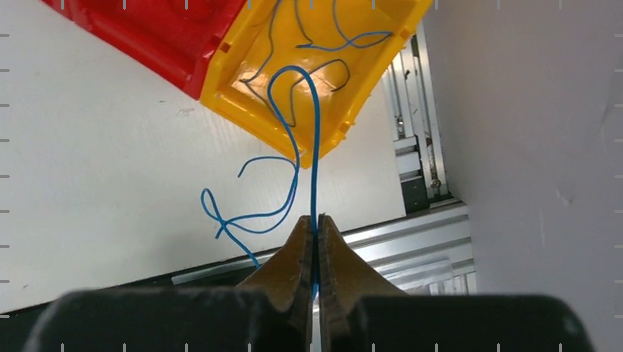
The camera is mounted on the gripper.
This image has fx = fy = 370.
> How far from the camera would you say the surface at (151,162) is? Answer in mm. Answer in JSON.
{"estimate_mm": 385}
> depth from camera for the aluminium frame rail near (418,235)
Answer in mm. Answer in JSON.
{"estimate_mm": 423}
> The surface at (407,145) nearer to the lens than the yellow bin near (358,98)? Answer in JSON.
{"estimate": false}
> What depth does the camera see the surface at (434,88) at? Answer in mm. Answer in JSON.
{"estimate_mm": 412}
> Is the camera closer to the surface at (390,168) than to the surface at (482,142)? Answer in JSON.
{"estimate": false}
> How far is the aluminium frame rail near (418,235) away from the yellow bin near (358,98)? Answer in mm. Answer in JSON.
{"estimate_mm": 198}
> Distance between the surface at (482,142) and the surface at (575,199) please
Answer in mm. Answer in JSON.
{"estimate_mm": 117}
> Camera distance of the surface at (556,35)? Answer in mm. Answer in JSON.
{"estimate_mm": 217}
